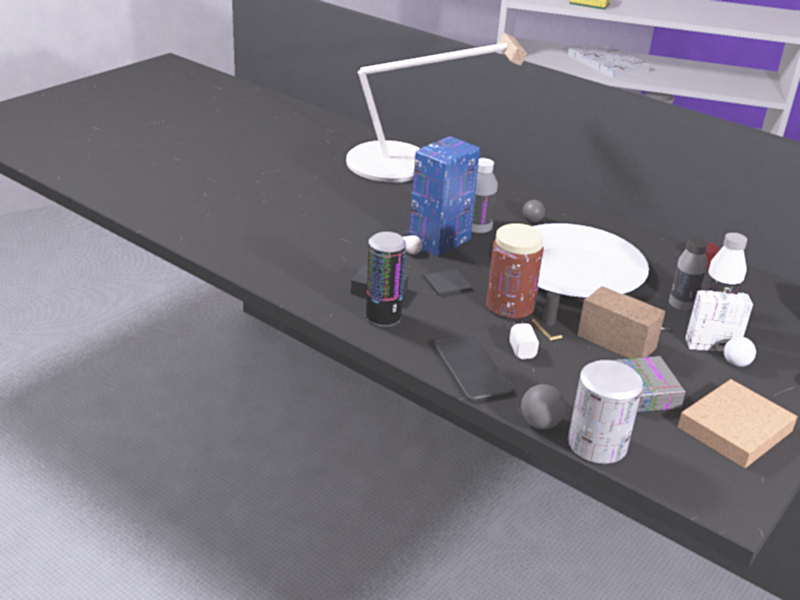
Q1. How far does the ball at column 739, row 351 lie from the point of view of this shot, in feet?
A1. The scene depth at the ball at column 739, row 351 is 4.5 feet.

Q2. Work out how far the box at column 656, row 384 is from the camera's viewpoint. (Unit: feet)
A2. The box at column 656, row 384 has a depth from the camera of 4.3 feet.

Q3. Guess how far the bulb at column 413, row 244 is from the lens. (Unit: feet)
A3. The bulb at column 413, row 244 lies at roughly 5.2 feet from the camera.

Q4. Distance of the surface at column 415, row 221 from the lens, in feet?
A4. The estimated depth of the surface at column 415, row 221 from the camera is 5.3 feet.

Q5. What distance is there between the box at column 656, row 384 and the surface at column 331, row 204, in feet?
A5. The direct distance between the box at column 656, row 384 and the surface at column 331, row 204 works out to 2.3 feet.

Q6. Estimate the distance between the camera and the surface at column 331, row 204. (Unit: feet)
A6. Along the camera's viewing axis, the surface at column 331, row 204 is 5.7 feet out.

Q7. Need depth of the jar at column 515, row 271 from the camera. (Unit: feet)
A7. The jar at column 515, row 271 lies at roughly 4.7 feet from the camera.

